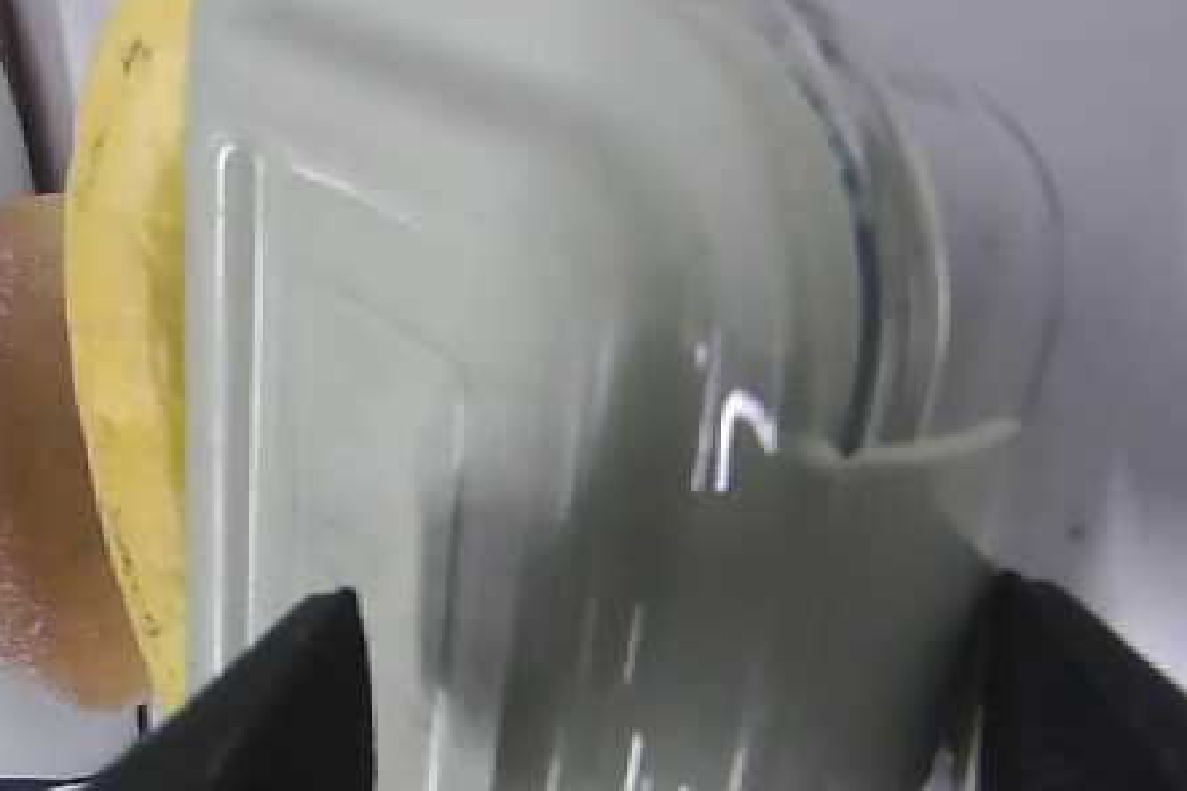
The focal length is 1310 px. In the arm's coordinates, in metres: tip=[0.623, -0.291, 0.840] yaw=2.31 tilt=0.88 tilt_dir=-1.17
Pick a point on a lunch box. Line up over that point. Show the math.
Lunch box: at (598, 529)
Where the gripper would land: (671, 674)
Offset right in the picture ≈ 0.005 m, ignoring height (the point only appears left of the landing spot because of the viewpoint)
Offset up in the picture ≈ 0.017 m
Picture right, in the arm's axes = (cos(yaw), sin(yaw)) = (cos(2.31), sin(2.31)) = (-0.674, 0.739)
Picture up, in the arm's axes = (-sin(yaw), cos(yaw)) = (-0.739, -0.674)
Move = offset right * picture right + offset up * picture up = 0.005 * (-0.674, 0.739) + 0.017 * (-0.739, -0.674) = (-0.016, -0.008) m
Target = tip + move = (0.623, -0.291) + (-0.016, -0.008) = (0.607, -0.299) m
Distance to move = sqrt((-0.016)^2 + (-0.008)^2) = 0.018 m
Lined up before moving (within 0.02 m)? 0.018 < 0.02, so yes
